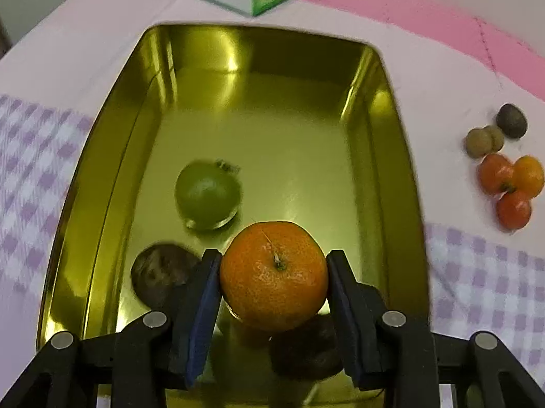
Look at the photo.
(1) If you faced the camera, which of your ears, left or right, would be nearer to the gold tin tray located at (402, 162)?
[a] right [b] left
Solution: [b]
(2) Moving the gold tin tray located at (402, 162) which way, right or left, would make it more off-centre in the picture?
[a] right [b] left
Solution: [a]
